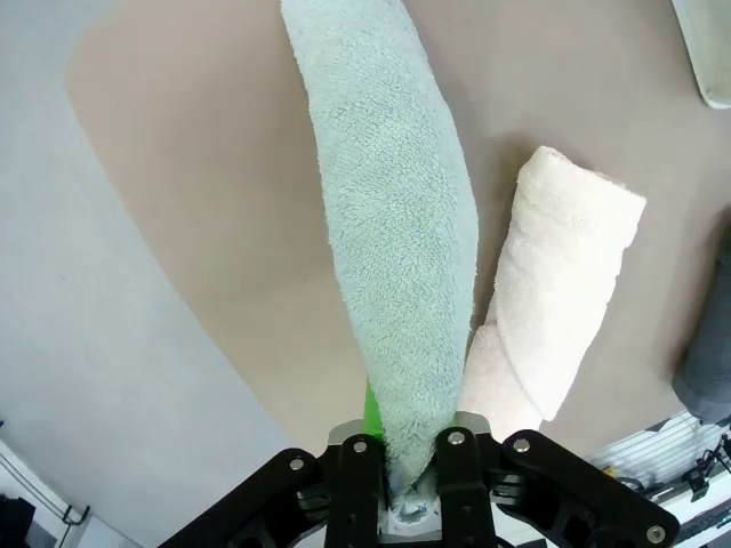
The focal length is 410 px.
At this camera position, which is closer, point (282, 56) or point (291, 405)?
point (282, 56)

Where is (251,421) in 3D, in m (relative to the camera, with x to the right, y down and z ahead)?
(-0.470, 0.605, 1.635)

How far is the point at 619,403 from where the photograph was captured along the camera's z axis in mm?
367

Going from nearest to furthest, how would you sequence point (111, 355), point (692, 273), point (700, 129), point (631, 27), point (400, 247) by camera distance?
point (400, 247), point (631, 27), point (700, 129), point (692, 273), point (111, 355)

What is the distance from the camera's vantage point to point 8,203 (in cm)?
119.9

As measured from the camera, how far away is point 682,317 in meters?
0.312

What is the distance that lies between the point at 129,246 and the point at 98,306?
0.357m

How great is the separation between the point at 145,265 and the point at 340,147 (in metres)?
1.367

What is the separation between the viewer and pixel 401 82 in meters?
0.147

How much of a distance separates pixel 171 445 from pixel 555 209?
2094 mm

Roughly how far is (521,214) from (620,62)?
0.139 metres

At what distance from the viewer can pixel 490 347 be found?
27.1 cm

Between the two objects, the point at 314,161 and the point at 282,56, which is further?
the point at 314,161

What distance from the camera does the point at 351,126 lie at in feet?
0.476

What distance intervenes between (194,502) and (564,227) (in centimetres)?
257.1

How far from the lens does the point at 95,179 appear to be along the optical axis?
3.769 ft

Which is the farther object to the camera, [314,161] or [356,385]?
[356,385]

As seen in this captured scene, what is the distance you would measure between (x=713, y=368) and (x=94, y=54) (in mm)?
583

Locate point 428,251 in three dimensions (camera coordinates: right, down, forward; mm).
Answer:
(20, -8, 126)

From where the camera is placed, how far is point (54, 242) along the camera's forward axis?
1.273 meters

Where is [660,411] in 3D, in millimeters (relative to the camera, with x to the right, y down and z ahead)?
(345, 154, 373)

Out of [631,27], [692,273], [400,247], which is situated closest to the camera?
[400,247]

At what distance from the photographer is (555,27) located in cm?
21.2
